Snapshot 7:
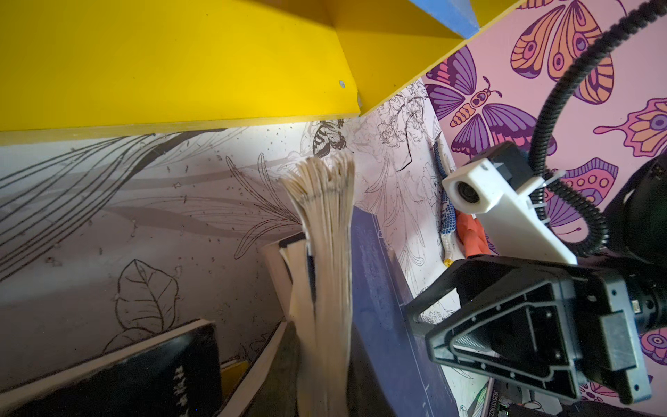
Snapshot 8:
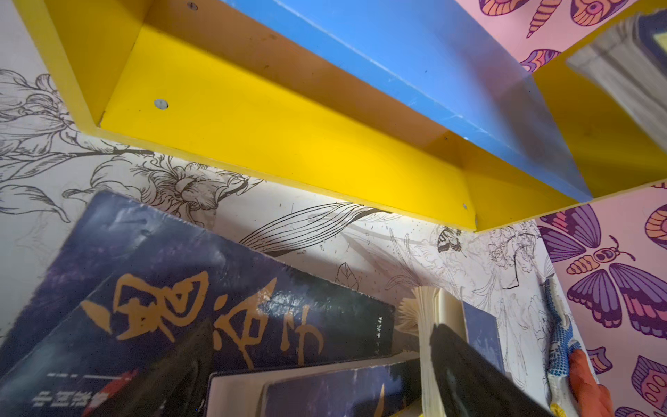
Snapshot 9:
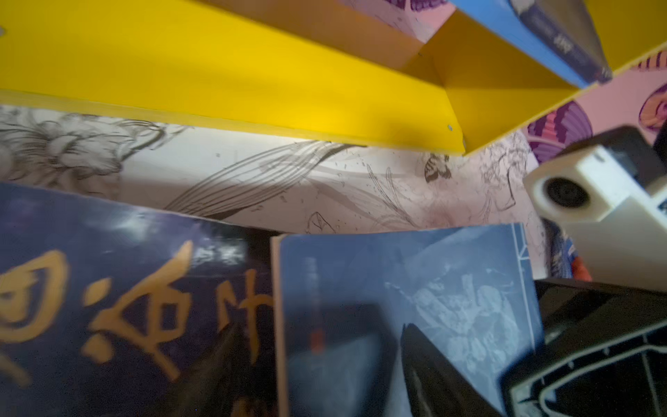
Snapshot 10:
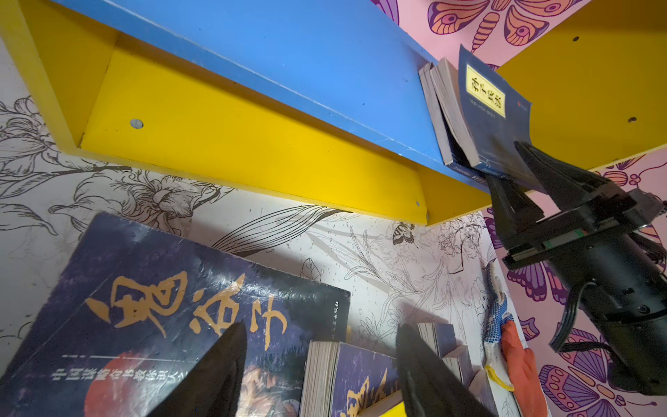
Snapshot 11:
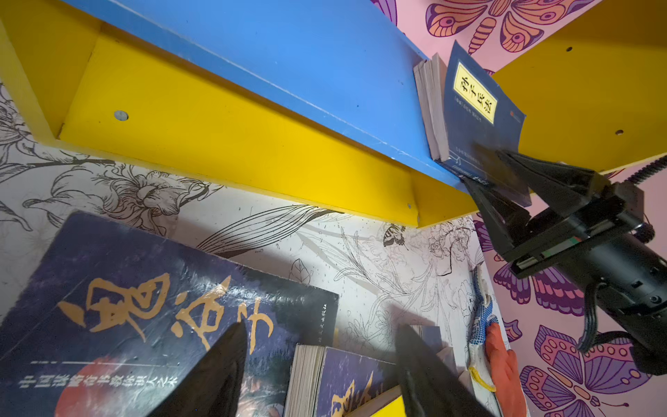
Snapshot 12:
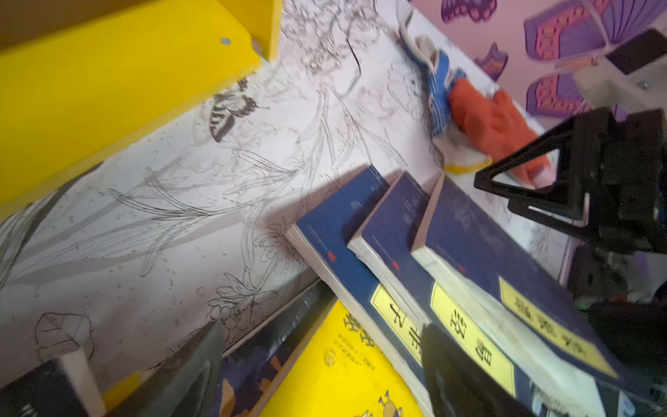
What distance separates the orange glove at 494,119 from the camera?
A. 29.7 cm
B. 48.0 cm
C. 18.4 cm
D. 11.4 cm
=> A.
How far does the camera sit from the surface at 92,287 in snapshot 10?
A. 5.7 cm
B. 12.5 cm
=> B.
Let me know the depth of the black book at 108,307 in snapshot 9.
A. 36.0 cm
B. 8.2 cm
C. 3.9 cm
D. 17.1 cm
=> B.
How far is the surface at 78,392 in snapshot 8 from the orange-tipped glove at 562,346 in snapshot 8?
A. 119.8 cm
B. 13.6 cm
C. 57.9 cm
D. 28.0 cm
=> C.
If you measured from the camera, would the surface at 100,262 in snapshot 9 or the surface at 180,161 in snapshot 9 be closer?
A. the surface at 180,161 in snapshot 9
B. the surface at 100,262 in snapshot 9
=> B.
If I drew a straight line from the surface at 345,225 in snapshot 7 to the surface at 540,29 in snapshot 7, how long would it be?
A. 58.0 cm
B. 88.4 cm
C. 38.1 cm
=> A.
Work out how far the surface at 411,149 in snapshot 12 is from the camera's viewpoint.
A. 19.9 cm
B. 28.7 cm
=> B.
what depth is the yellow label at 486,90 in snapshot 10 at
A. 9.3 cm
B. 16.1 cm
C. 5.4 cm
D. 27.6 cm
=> D.
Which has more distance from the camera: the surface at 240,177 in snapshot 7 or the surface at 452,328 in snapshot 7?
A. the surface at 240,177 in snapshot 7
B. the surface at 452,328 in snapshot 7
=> A.
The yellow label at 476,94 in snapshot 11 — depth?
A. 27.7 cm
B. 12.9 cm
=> A.
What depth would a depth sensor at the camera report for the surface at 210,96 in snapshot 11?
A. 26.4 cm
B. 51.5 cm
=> A.
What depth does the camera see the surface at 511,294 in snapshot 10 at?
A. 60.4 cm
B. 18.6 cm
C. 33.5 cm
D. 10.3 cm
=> A.
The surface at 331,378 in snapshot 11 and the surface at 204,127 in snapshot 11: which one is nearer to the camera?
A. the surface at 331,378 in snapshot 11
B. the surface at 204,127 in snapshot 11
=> A.
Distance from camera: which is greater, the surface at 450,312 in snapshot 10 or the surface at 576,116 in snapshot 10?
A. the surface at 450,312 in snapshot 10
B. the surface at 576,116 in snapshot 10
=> A.
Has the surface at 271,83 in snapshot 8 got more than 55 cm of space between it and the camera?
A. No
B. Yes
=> A.
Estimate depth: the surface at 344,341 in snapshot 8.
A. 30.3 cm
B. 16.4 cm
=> B.
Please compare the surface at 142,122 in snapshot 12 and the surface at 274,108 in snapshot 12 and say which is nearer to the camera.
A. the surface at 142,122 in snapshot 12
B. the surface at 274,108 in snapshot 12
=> A.
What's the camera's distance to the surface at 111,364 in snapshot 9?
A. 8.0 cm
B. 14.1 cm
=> A.
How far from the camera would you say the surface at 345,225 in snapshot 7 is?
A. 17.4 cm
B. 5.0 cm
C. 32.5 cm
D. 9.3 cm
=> D.
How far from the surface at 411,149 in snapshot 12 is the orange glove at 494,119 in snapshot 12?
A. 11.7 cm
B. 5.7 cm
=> A.
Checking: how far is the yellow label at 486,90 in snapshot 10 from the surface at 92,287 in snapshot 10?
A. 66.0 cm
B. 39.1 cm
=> B.
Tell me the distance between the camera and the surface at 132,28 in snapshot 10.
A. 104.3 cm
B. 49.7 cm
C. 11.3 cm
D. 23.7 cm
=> C.
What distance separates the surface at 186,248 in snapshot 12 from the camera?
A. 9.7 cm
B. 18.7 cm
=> B.
